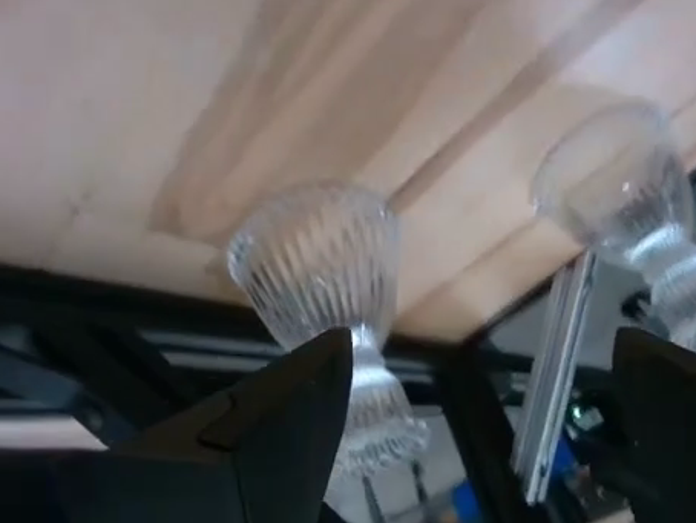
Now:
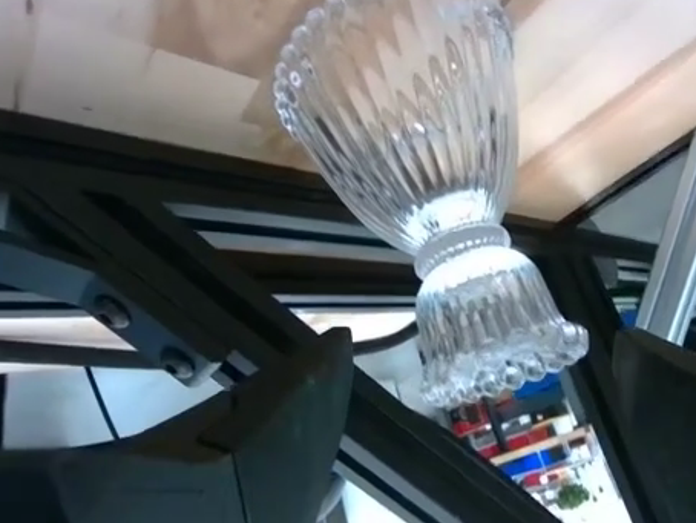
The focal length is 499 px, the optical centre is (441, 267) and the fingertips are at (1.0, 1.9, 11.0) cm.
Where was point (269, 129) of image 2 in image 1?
[222, 279]
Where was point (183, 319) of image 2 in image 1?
[145, 418]
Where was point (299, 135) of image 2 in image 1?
[241, 284]
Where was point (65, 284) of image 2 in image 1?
[59, 392]
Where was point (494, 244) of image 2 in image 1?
[368, 365]
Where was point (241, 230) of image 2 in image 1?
[192, 351]
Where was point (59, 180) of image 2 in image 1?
[67, 317]
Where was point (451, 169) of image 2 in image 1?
[341, 311]
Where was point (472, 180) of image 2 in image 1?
[356, 318]
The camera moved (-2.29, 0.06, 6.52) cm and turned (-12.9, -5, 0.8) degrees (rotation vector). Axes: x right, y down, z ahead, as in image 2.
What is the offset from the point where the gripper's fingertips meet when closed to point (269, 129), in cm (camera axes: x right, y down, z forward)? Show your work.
Match in image 1: (222, 279)
Lens distortion: small
Corrected for the turn = (222, 279) rotated by (12.9, 5, -0.8) degrees = (268, 169)
Shift in y = 169 - 129 = 40 px
Pixels from centre = 169 - 267 = -98 px
Depth = (focal length × move down - pixels from centre × move ahead) / shift = (499 × 0.06 - (-98) × 6.52) / 40 = (29.94 - (-638.96)) / 40 = 668.9 / 40 = 16.7 cm
Right of the camera = (x - centre x) × depth / focal length = (269 - 441) × 16.7 / 499 = -5.8 cm
Down from the camera = (y - centre y) × depth / focal length = (129 - 267) × 16.7 / 499 = -4.6 cm
From the fingertips = (right, down, depth) - fingertips = (-5.8, -4.6, 16.7) - (1.0, 1.9, 11.0) = (-6.8, -6.5, 5.7) cm
Between the fingers? no
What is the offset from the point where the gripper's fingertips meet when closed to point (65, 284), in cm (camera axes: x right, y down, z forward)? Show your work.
Match in image 1: (59, 392)
Lens distortion: small
Corrected for the turn = (59, 392) rotated by (12.9, 5, -0.8) degrees = (135, 278)
Shift in x = 135 - 65 = 70 px
Pixels from centre = 135 - 441 = -306 px
Depth = (focal length × move right - pixels from centre × move ahead) / shift = (499 × (-2.29) - (-306) × 6.52) / 70 = (-1142.71 - (-1995.12)) / 70 = 852.41 / 70 = 12.2 cm
Right of the camera = (x - centre x) × depth / focal length = (65 - 441) × 12.2 / 499 = -9.2 cm
Down from the camera = (y - centre y) × depth / focal length = (284 - 267) × 12.2 / 499 = 0.4 cm
From the fingertips = (right, down, depth) - fingertips = (-9.2, 0.4, 12.2) - (1.0, 1.9, 11.0) = (-10.2, -1.5, 1.2) cm
Between the fingers? no
